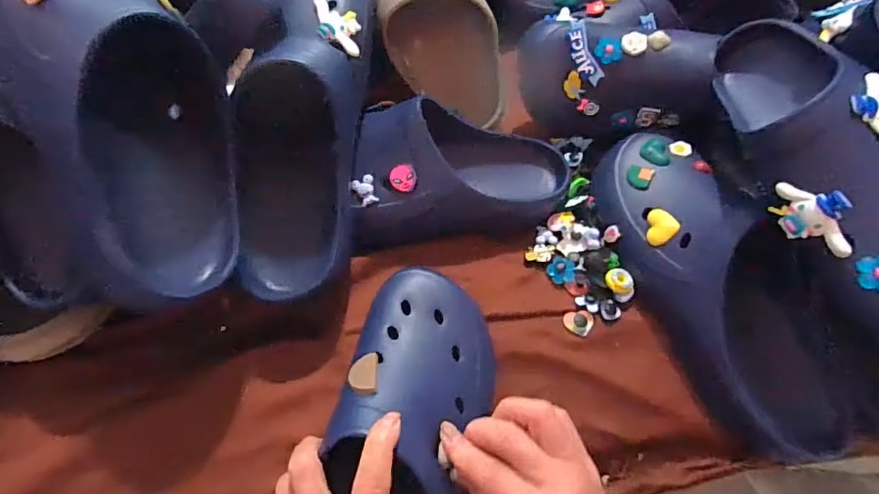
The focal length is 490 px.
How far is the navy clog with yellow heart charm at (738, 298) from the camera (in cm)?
42.5
